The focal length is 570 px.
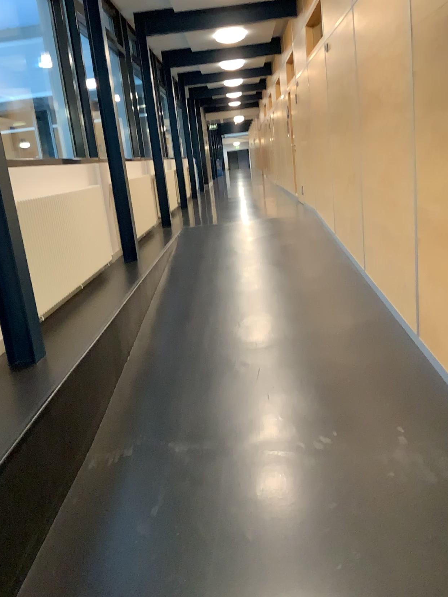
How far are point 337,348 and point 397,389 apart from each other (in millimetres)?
675

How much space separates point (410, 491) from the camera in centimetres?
243

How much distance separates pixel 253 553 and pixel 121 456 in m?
1.06

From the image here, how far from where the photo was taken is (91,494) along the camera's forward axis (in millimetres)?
2656

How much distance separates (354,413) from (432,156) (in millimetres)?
1481

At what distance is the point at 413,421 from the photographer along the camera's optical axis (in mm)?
3009

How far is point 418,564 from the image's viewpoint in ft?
6.59

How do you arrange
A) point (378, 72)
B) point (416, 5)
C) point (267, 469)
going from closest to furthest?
point (267, 469)
point (416, 5)
point (378, 72)

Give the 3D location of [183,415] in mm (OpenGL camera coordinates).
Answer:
(-235, -684, -3330)

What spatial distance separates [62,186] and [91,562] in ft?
10.7

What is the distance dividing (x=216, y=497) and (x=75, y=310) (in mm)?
2084

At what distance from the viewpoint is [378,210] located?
14.9ft

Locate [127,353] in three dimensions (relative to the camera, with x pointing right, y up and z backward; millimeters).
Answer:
(-693, -396, -4083)

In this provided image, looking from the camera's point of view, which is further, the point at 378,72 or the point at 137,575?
the point at 378,72

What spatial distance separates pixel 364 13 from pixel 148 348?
9.68ft

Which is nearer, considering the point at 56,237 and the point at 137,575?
the point at 137,575

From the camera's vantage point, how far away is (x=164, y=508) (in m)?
2.49

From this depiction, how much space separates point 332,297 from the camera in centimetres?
496

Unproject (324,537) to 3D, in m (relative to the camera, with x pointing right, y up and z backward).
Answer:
(0.38, -0.91, -2.19)

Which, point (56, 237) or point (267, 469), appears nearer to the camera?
point (267, 469)

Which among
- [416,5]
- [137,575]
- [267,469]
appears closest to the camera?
[137,575]

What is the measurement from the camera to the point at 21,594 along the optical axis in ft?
6.73

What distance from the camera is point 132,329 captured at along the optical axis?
437 centimetres
